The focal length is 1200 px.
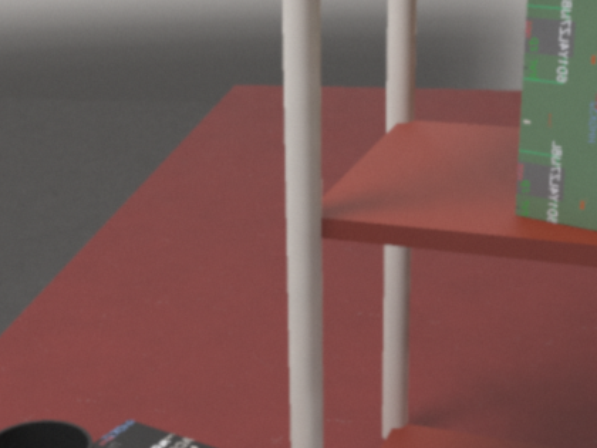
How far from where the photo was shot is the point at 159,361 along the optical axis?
1183 millimetres

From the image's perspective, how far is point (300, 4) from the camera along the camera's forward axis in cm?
68.5

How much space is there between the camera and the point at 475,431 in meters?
1.05

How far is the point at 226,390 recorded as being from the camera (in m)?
1.12

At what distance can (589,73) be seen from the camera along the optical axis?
2.232 ft

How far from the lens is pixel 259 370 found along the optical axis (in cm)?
116.3

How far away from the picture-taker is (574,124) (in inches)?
27.32
